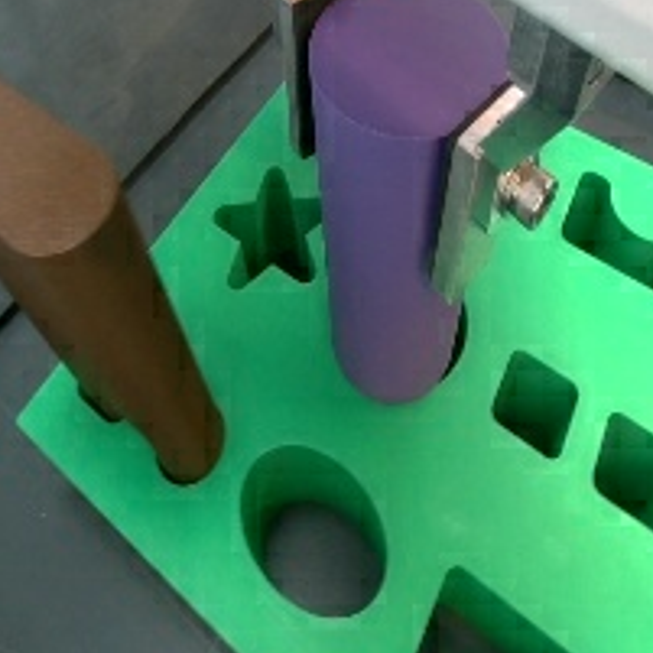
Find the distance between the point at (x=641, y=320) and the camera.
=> 20.2 centimeters
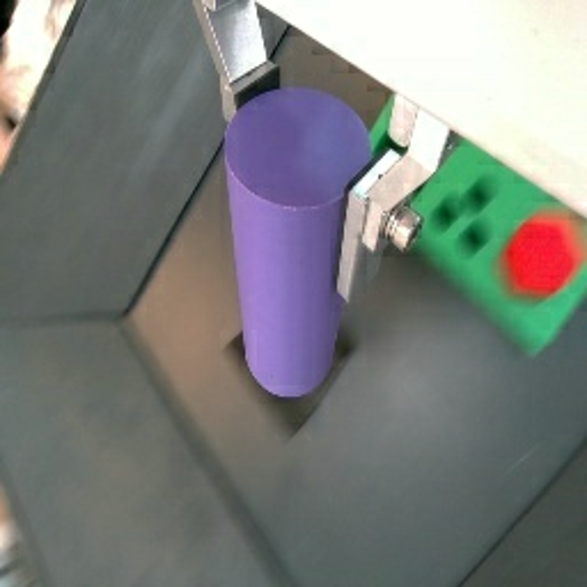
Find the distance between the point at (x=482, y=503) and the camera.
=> 37.2 centimeters
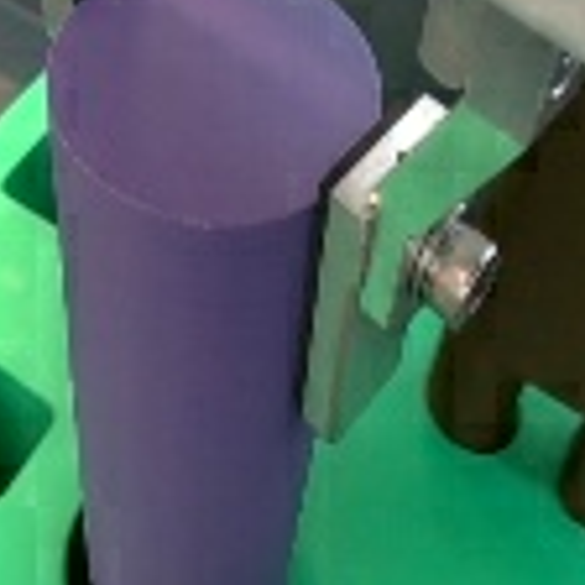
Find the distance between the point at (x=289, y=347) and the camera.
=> 13.7 centimeters
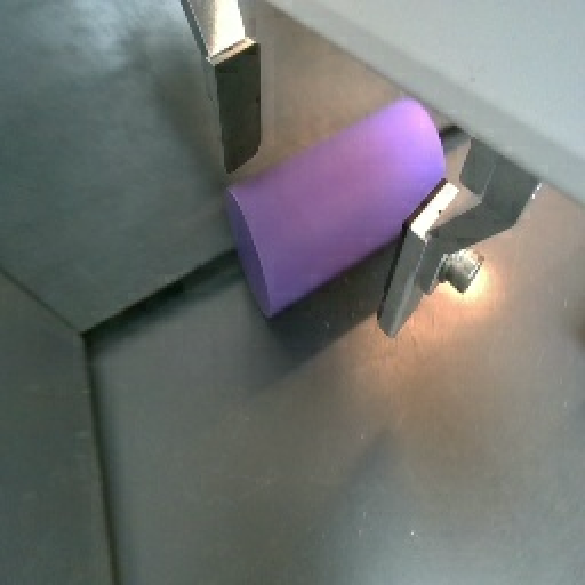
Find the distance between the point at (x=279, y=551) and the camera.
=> 13.1 centimeters
